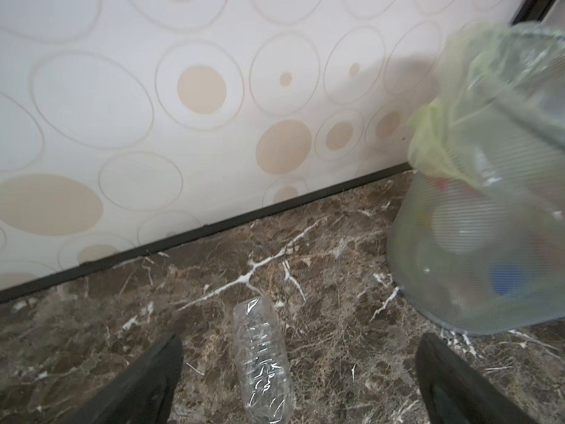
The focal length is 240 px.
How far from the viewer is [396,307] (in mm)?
347

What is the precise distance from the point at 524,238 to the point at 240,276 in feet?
1.106

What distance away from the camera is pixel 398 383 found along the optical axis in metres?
0.292

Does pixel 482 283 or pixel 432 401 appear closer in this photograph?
pixel 432 401

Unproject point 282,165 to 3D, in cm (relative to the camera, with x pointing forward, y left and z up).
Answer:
(44.0, -0.1, 8.1)

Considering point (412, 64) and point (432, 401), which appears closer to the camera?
point (432, 401)

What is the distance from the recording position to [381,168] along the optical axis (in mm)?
547

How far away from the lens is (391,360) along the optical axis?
30.7 centimetres

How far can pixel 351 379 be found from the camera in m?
0.295

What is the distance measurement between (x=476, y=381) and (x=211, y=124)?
13.91 inches

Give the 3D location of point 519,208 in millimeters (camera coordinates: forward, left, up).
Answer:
(166, -178, 2)

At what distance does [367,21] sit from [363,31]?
11 mm

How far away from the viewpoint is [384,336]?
0.324 meters

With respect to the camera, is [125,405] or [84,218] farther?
[84,218]

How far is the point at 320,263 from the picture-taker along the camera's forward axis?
1.285 ft

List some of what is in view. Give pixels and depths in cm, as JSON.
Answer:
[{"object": "bottle", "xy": [262, 360], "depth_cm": 27.4}, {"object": "pale green bag", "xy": [435, 147], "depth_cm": 22.2}]

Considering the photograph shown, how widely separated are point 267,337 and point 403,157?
48.3 centimetres

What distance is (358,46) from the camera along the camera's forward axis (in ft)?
1.086
